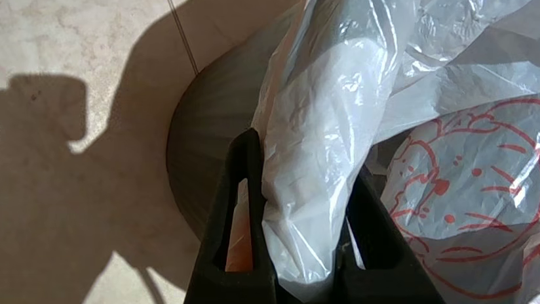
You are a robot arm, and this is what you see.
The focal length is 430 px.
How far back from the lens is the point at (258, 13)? Roughly 379 mm from the viewpoint.
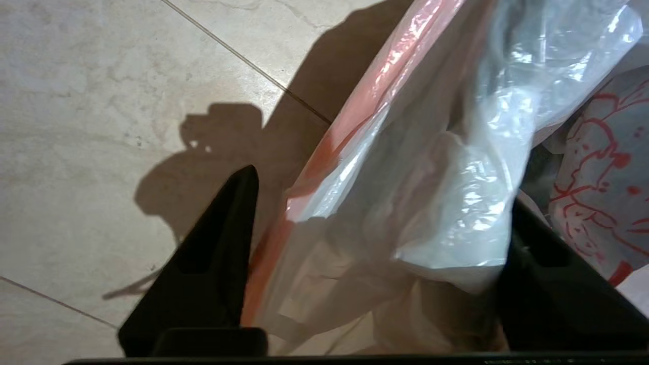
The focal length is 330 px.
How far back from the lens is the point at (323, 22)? Roughly 333 mm from the viewpoint.
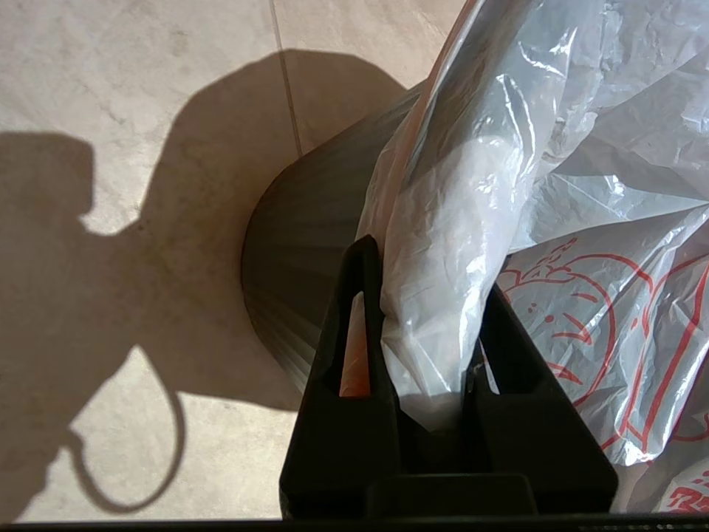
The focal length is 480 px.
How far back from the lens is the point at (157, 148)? Roughly 330 mm from the viewpoint.
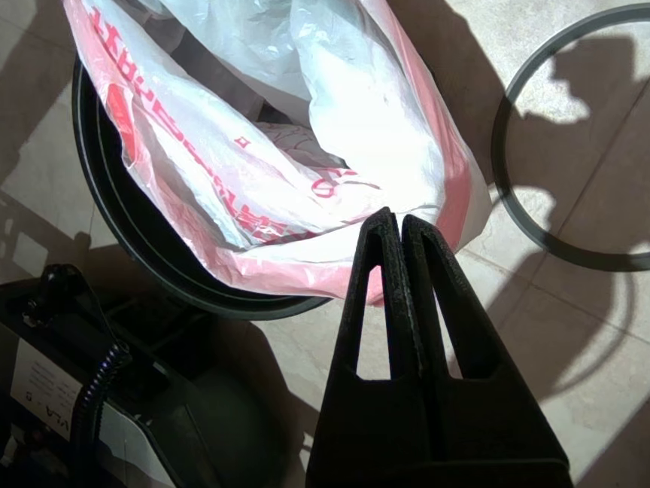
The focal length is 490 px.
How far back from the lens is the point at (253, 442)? Roughly 652 mm from the viewpoint.
